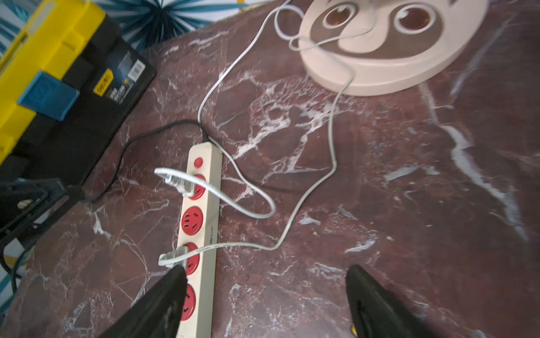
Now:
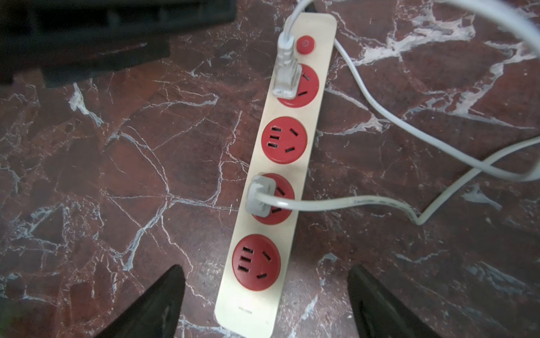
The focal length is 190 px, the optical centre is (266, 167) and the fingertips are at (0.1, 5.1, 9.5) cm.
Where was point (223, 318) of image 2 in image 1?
out of view
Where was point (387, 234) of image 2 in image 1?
[264, 260]
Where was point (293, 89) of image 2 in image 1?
[191, 191]
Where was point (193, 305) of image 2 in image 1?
out of view
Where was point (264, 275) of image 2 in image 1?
[187, 309]
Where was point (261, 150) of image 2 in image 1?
[182, 230]
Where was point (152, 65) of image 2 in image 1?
[134, 191]
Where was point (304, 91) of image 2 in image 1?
[199, 189]
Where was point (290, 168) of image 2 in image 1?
[196, 236]
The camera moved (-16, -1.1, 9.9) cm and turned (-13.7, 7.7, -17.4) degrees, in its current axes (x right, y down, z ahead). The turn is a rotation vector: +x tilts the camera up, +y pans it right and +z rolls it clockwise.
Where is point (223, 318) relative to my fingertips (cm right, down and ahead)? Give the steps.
Match in image 1: out of view, so can't triangulate
Estimated depth ≈ 14.1 cm
Right of the camera ≈ -3.2 cm
Down from the camera ≈ 10.5 cm
Offset = (right, down, depth) − fingertips = (-3.2, 10.5, 14.1) − (0.1, 5.1, 9.5) = (-3.3, 5.4, 4.6) cm
Between the fingers? no
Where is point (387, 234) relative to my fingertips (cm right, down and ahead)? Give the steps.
Match in image 1: (264, 260)
Lens distortion: small
Corrected for the turn = (264, 260) rotated by (13.7, -7.7, 17.4) degrees = (220, 202)
Shift in x = 220 − 387 = -167 px
Pixels from centre = 220 − 266 = -46 px
Depth = (focal length × move right − pixels from centre × move ahead) / shift = (190 × (-16) − (-46) × 9.9) / (-167) = (-3040 − (-455.4)) / (-167) = -2584.6 / (-167) = 15.5 cm
Right of the camera ≈ 10.0 cm
Down from the camera ≈ 5.1 cm
Offset = (right, down, depth) − fingertips = (10.0, 5.1, 15.5) − (0.1, 5.1, 9.5) = (9.9, 0.0, 6.0) cm
Between the fingers? no
